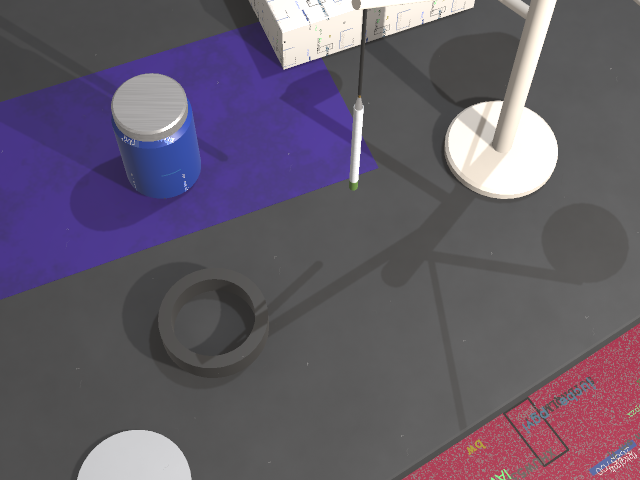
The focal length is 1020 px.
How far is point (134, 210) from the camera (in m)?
1.003
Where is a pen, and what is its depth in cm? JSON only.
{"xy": [356, 143], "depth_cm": 84.6}
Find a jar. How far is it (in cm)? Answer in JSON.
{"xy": [156, 135], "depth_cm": 91.5}
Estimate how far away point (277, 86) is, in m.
1.077
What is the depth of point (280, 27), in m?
1.037
